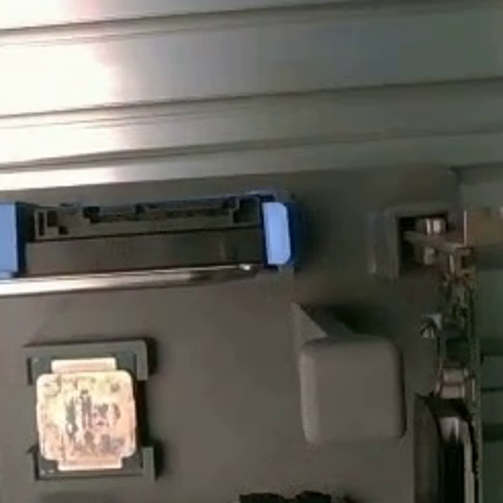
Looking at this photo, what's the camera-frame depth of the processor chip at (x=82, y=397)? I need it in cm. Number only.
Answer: 35.2
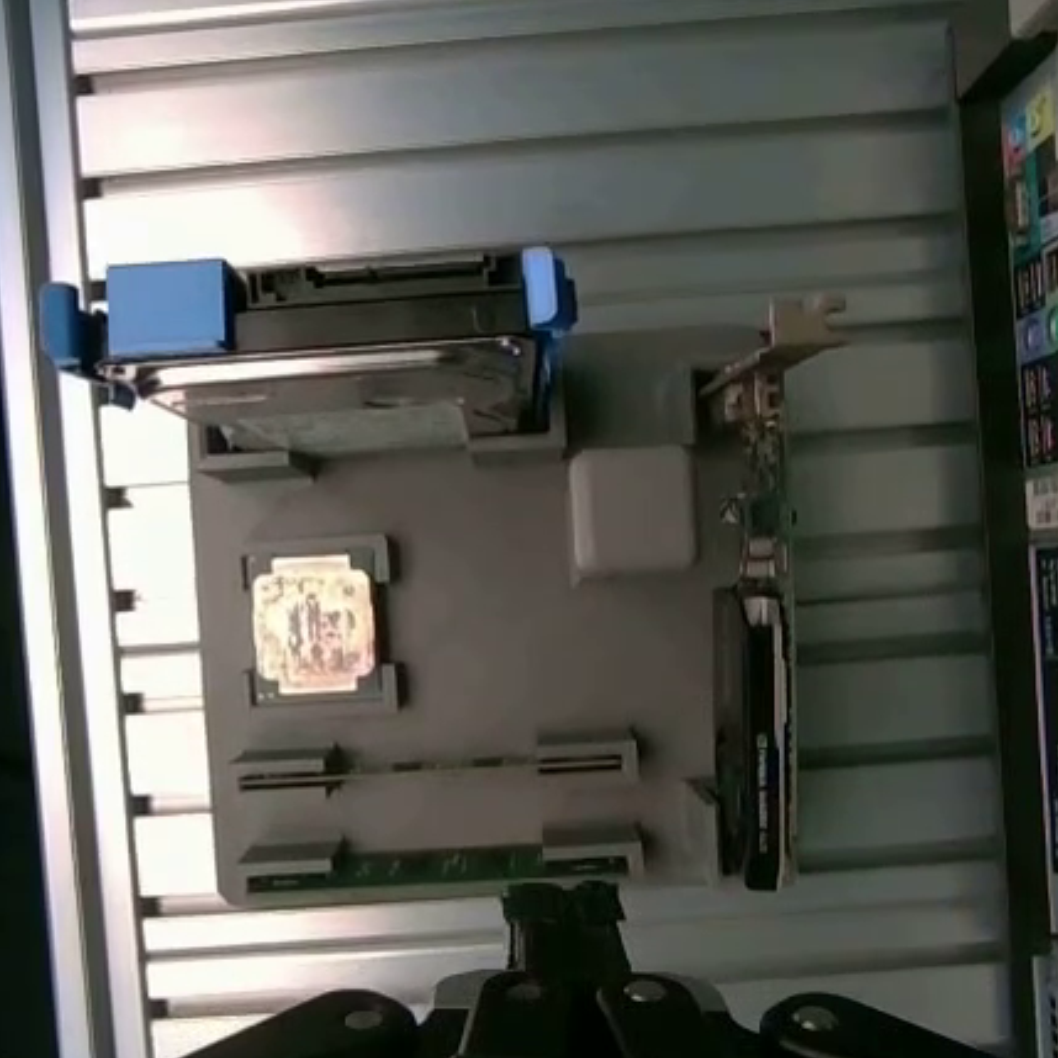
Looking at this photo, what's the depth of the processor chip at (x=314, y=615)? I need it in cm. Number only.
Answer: 34.9
